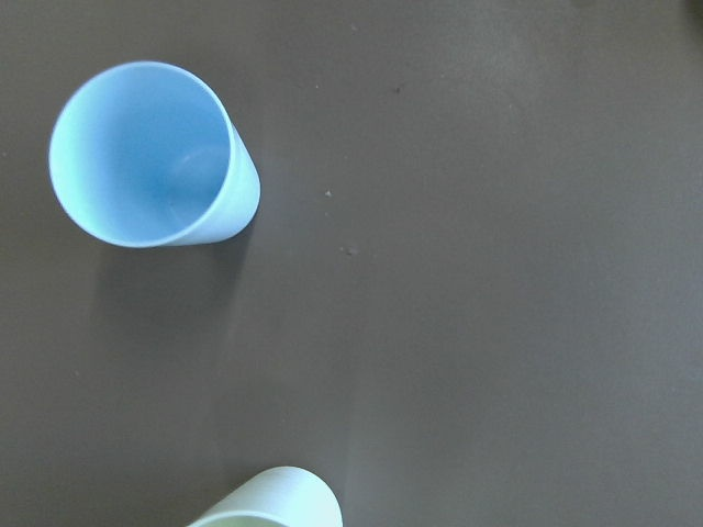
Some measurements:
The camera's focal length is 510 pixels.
please estimate depth for the surface at <154, 366>
=> 28.2 centimeters
Camera distance of the surface at <616, 237>?
=> 26.7 centimeters
Checking: how far is the surface at <664, 451> from my camera right now?
=> 25.8 centimeters
the surface at <74, 482> further than 10 centimeters from cam
=> Yes
The surface at <492, 368> — depth?
=> 26.8 centimeters
Report the depth value at the surface at <612, 80>.
=> 27.4 centimeters
